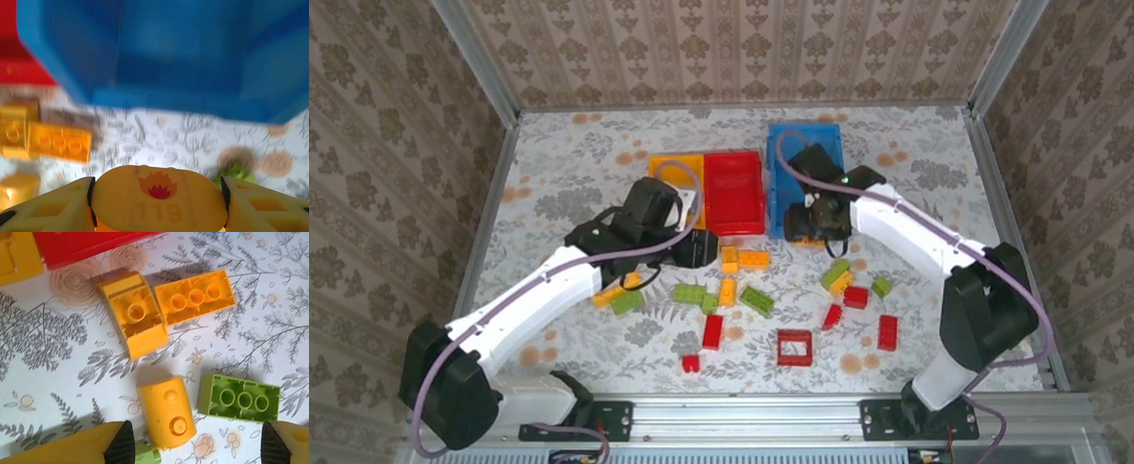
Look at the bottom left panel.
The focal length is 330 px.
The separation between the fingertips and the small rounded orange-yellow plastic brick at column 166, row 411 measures 137 mm.
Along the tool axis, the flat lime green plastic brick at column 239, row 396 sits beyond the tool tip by 135 mm.
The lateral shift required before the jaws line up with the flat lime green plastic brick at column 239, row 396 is 35 mm right.
